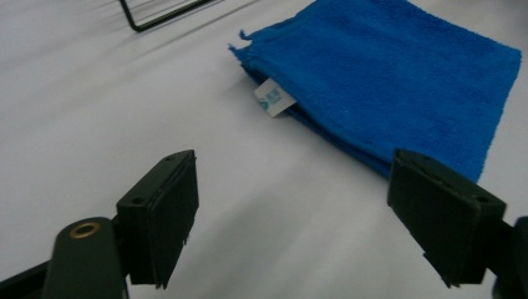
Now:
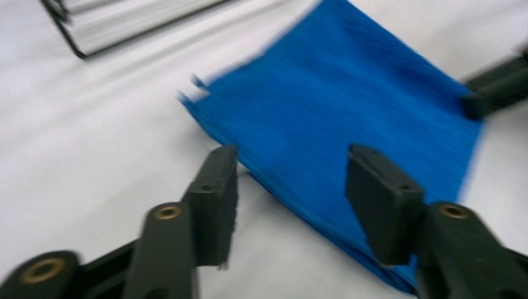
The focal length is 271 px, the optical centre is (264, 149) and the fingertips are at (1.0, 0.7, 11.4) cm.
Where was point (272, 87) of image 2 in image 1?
[311, 41]
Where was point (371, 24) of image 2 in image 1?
out of view
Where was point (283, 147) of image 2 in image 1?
[323, 88]
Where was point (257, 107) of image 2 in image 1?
[297, 58]
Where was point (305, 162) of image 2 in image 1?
[346, 102]
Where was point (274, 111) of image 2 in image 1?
[314, 60]
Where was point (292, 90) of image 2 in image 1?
[329, 43]
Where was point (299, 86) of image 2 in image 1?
[336, 40]
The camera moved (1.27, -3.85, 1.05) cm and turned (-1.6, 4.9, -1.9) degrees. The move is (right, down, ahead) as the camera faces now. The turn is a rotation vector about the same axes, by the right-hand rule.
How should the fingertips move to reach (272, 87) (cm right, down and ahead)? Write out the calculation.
Same point in image 1: (311, 41)
Lens distortion: small
With the camera's turn undone = (311, 41) rotated by (1.6, -4.9, 1.9) degrees = (291, 35)
Parallax in y = 35 - 87 = -52 px
Pixels from centre = 35 - 149 = -114 px
Depth = (focal length * move down - pixels from centre * move ahead) / parallax = (271 * (-3.85) - (-114) * 1.05) / (-52) = (-1043.35 - (-119.7)) / (-52) = -923.65 / (-52) = 17.8 cm
Right of the camera = (x - centre x) * depth / focal length = (272 - 264) * 17.8 / 271 = 0.5 cm
Down from the camera = (y - centre y) * depth / focal length = (87 - 149) * 17.8 / 271 = -4.1 cm
From the fingertips = (right, down, depth) - fingertips = (0.5, -4.1, 17.8) - (1.0, 0.7, 11.4) = (-0.5, -4.8, 6.4) cm
Between the fingers? no
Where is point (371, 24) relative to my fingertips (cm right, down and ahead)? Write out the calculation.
Same point in image 1: out of view, so can't triangulate
Depth by eye: about 21.2 cm
Right of the camera: about 8.5 cm
Down from the camera: about -9.9 cm
From the fingertips = (right, down, depth) - fingertips = (8.5, -9.9, 21.2) - (1.0, 0.7, 11.4) = (7.5, -10.6, 9.8) cm
Between the fingers? no
